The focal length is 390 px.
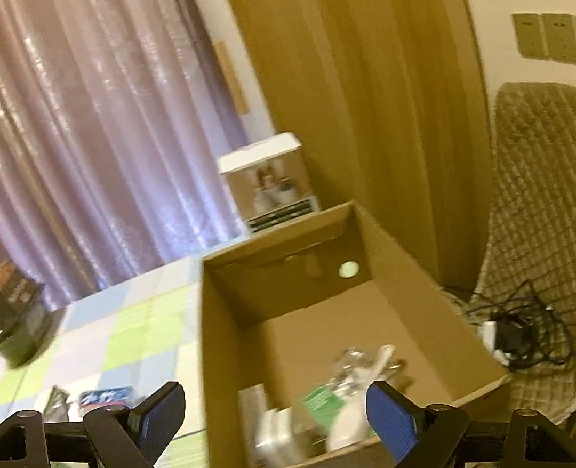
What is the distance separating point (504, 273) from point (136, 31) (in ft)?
4.733

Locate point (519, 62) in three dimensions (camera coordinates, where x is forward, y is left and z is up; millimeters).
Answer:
(650, -458, 359)

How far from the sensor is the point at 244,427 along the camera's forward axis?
0.351 meters

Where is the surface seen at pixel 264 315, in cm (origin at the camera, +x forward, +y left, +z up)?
(54.6, 3.3, -11.3)

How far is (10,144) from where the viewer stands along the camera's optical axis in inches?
50.70

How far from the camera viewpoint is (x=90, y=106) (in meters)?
1.393

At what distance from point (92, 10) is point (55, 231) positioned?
2.995 feet

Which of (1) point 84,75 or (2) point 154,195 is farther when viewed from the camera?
(2) point 154,195

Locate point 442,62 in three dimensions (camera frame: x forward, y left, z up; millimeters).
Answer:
(758, -329, 377)

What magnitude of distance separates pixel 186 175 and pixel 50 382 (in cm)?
111.5

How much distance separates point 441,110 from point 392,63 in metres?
0.154

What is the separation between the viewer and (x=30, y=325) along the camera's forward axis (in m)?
0.657

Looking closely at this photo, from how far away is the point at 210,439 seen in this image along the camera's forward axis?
10.11 inches

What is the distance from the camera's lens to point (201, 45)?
4.484ft

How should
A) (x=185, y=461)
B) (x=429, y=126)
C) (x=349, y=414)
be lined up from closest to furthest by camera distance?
(x=349, y=414)
(x=185, y=461)
(x=429, y=126)

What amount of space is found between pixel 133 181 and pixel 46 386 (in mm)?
1122

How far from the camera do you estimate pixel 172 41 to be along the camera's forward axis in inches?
52.72

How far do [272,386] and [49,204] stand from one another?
4.594 ft

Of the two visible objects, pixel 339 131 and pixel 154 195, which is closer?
pixel 339 131

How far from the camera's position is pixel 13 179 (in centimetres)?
133.5

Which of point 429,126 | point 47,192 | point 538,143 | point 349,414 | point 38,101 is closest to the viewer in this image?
point 349,414

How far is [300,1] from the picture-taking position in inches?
25.92

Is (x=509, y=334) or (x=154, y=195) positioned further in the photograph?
(x=154, y=195)
